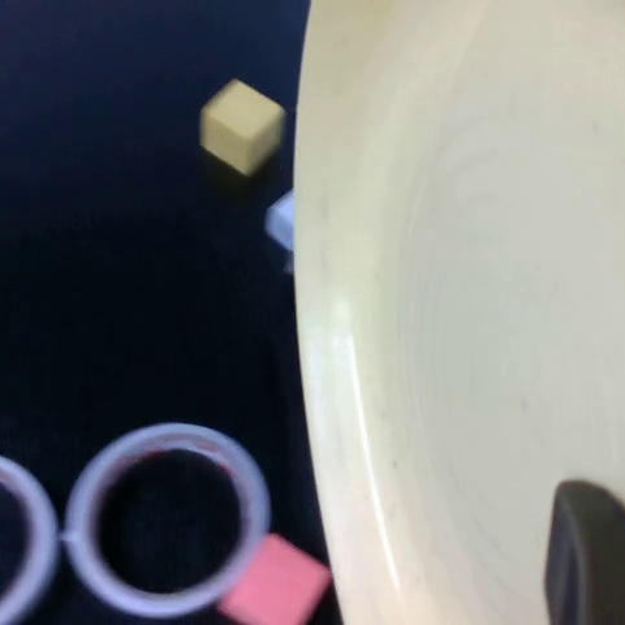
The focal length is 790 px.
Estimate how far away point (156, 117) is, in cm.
51.6
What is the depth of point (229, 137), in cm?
49.3
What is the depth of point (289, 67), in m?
0.553
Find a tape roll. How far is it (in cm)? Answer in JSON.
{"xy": [129, 449], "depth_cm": 40.6}
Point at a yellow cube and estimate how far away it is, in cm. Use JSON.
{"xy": [242, 123], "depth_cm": 49.0}
